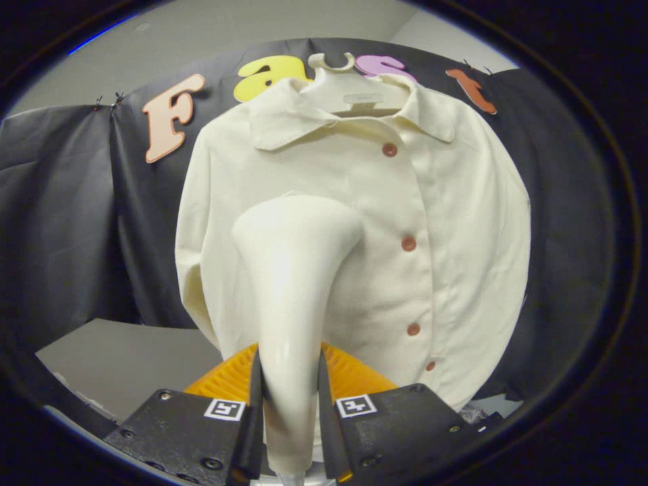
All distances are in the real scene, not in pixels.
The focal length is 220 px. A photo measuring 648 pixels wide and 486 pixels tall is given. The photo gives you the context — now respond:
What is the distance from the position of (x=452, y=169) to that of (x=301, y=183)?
16.1 centimetres

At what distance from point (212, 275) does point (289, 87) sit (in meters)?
0.239

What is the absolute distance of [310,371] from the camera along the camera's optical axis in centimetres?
10.0

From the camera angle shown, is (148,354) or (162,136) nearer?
(148,354)

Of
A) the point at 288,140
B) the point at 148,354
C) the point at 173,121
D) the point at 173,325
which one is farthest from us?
the point at 173,325

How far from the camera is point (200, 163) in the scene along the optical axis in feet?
0.632

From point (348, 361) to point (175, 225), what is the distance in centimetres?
61.7

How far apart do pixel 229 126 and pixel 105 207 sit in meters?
0.592

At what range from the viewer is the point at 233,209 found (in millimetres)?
188

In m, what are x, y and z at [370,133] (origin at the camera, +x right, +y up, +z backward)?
(0.048, 0.117, -0.182)

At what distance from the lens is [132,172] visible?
0.464 m

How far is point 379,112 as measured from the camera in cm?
19.0

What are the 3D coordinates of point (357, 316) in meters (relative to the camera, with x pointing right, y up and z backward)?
(0.033, -0.077, -0.194)

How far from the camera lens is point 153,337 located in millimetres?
306

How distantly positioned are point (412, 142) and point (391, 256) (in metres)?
0.132

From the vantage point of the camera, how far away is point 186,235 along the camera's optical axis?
19.2cm

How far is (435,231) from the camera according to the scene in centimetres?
19.5

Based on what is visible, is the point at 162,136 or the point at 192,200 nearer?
the point at 192,200

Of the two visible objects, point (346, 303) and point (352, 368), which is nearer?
point (352, 368)

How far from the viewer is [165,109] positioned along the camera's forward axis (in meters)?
0.421

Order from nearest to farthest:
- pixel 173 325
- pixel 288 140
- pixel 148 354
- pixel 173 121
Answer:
pixel 288 140 < pixel 148 354 < pixel 173 121 < pixel 173 325

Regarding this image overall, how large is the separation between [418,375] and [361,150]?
278 millimetres

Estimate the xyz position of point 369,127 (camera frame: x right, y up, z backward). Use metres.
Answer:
(0.047, 0.124, -0.179)
